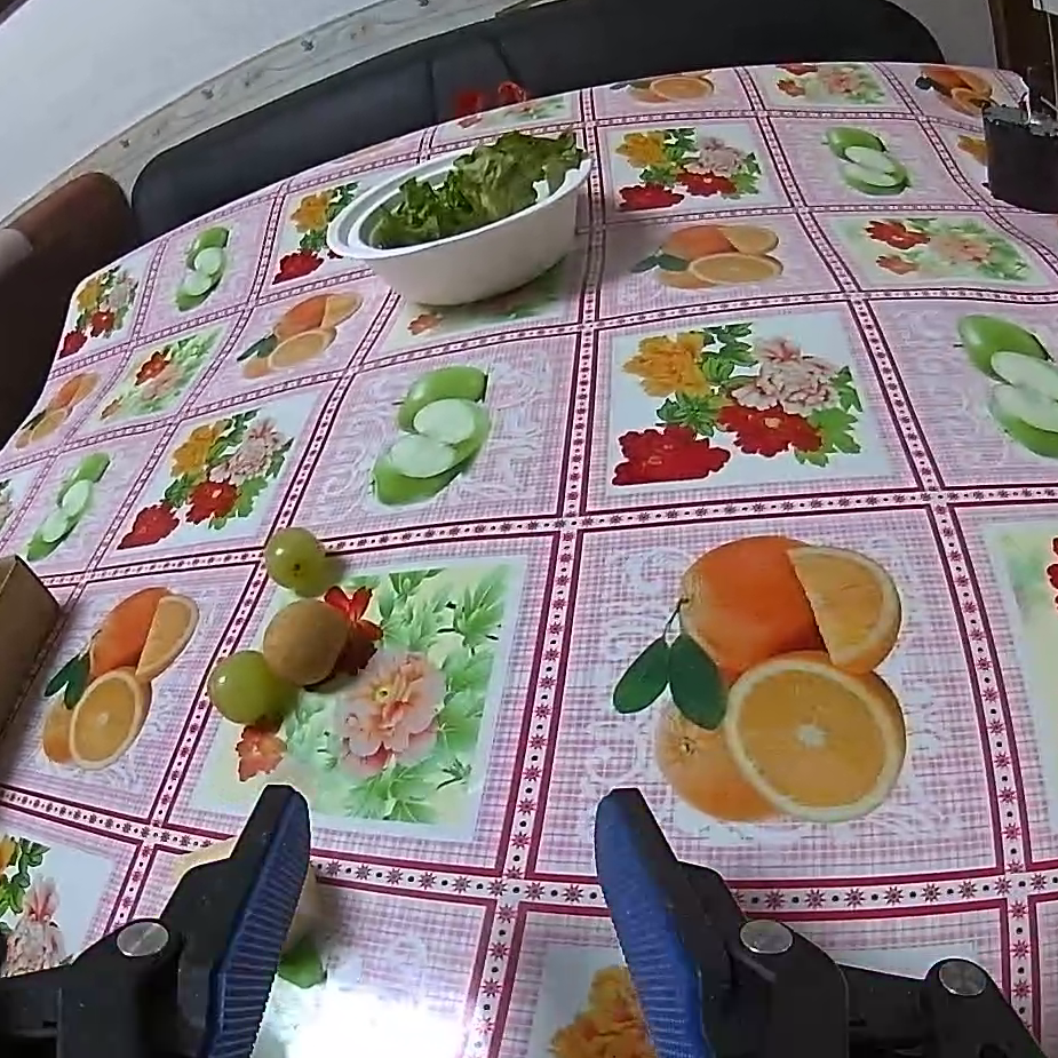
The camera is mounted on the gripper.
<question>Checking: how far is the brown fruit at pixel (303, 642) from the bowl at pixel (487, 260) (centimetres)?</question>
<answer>21.2 cm.</answer>
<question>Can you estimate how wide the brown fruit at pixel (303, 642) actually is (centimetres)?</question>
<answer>2.4 cm.</answer>
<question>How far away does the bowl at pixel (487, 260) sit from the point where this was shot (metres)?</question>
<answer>0.307 m.</answer>
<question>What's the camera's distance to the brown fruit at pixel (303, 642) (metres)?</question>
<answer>0.215 m.</answer>
